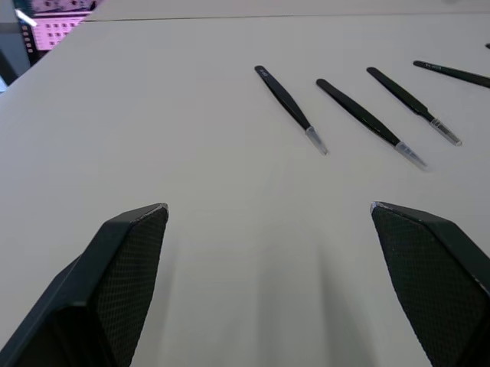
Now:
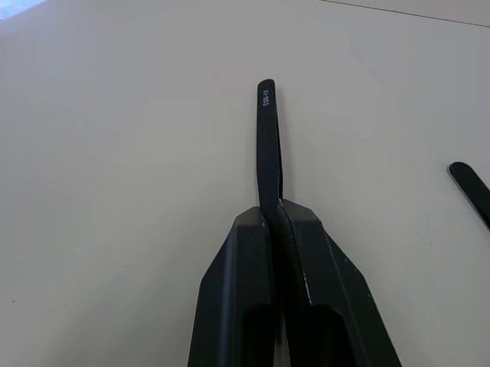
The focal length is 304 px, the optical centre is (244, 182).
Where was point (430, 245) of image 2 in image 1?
[313, 114]
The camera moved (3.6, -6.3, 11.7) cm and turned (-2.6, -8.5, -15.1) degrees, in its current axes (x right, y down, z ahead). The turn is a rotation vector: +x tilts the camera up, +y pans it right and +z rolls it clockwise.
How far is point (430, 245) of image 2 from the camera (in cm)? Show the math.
In image 1: (313, 114)
Lens distortion: small
Without the rotation = (313, 114) rotated by (2.6, 8.5, 15.1) degrees = (381, 123)
Parallax in y = 123 − 245 = -122 px
Pixels from centre = 123 − 182 = -59 px
Depth = (focal length × move down − pixels from centre × move ahead) / parallax = (304 × (-6.3) − (-59) × 11.7) / (-122) = (-1915.2 − (-690.3)) / (-122) = -1224.9 / (-122) = 10.0 cm
